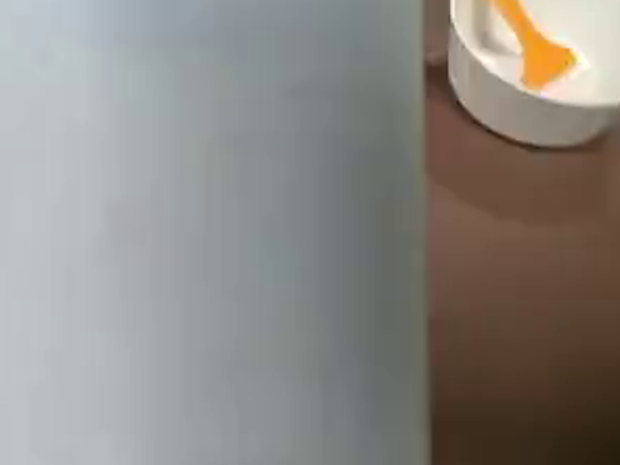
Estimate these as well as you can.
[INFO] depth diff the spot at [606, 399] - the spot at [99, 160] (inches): 11
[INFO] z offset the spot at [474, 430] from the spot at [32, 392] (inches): 11
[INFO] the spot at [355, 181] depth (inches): 3
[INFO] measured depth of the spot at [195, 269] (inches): 3
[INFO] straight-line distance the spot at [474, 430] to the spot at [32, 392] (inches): 12
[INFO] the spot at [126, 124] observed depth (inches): 3
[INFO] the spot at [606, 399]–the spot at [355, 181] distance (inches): 13
